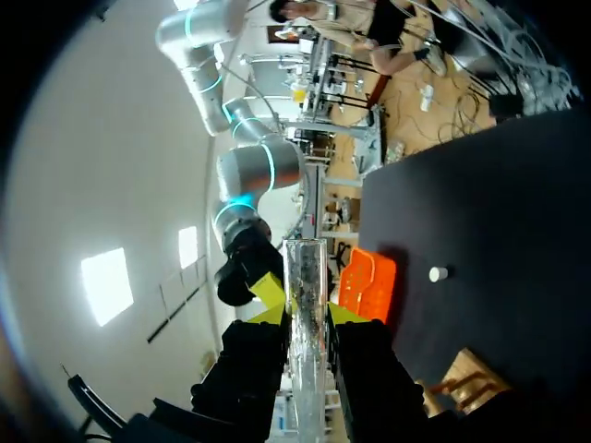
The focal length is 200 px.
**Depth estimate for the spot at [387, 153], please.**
It's 172 cm away.

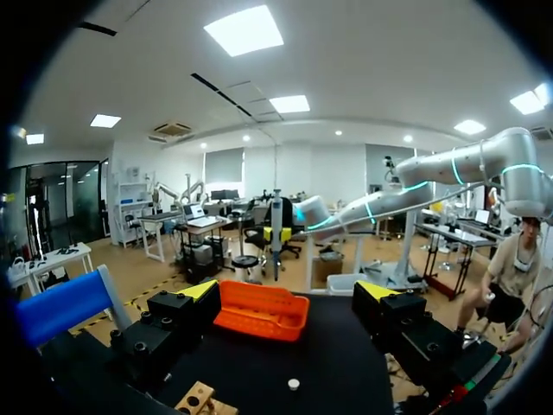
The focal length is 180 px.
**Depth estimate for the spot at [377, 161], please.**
It's 470 cm away.

